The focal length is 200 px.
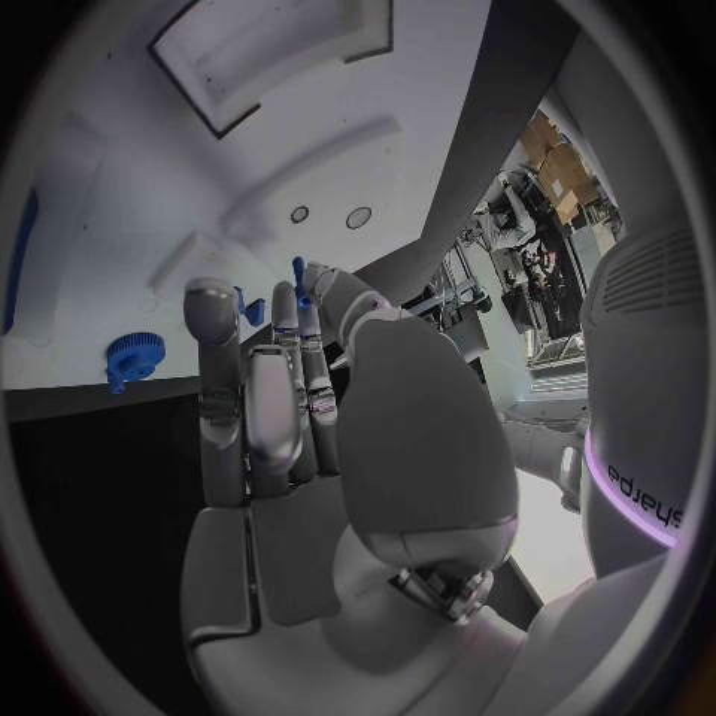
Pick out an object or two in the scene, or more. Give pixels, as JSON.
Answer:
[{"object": "gear", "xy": [134, 354]}]

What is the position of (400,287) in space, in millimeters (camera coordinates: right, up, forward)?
(103, 122, 419)

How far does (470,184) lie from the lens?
0.547 ft

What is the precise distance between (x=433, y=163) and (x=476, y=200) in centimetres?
13.2

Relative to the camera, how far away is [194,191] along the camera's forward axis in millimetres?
67

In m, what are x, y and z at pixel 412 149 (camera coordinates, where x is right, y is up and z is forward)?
(0.040, 0.113, 0.105)

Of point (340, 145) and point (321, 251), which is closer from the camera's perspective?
point (340, 145)

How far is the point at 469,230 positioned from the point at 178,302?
2943 mm

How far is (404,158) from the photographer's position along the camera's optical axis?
111 mm

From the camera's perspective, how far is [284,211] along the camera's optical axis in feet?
0.352

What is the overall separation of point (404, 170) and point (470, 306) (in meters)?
1.462

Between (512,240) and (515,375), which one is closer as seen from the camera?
(512,240)

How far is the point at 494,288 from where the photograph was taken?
8.483ft

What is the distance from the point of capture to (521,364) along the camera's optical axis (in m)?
2.644

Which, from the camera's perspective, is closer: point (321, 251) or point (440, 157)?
point (440, 157)

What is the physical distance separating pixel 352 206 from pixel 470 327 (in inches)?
58.04

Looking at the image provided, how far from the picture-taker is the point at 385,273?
312mm

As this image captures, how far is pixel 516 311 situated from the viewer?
2335 millimetres
